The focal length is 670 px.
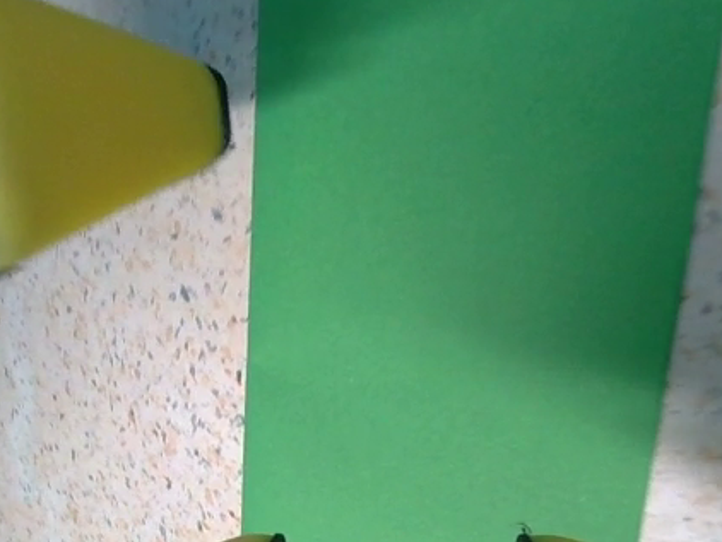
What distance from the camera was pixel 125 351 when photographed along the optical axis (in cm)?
21.0

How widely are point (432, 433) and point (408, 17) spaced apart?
0.271 ft

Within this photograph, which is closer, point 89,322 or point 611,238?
point 611,238

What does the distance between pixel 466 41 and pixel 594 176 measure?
3.5 centimetres

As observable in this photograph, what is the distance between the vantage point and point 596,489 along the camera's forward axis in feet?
0.374

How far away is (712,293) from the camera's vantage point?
10.0 centimetres

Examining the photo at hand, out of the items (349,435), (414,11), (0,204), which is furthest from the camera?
(349,435)

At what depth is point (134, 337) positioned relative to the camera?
0.206 metres

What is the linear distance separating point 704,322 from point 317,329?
83mm

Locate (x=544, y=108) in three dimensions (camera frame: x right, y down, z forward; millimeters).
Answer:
(32, -28, 115)

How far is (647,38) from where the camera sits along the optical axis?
0.103 m

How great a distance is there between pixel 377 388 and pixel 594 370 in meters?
0.049

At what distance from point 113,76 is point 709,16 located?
0.084 meters

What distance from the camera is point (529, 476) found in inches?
4.82

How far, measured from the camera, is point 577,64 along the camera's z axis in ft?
0.364

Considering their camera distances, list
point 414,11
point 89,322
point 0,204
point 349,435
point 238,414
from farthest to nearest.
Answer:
point 89,322 > point 238,414 > point 349,435 > point 414,11 > point 0,204

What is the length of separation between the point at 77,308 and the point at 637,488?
18.6cm

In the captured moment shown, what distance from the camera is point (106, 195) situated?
3.63 inches

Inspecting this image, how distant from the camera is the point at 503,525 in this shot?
12.7 centimetres

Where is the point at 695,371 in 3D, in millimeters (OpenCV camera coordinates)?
(53, 16, 102)

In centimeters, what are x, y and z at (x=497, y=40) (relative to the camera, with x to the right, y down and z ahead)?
(2.4, -4.1, 12.0)

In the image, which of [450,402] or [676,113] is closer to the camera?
[676,113]

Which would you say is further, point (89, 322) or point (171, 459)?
point (89, 322)
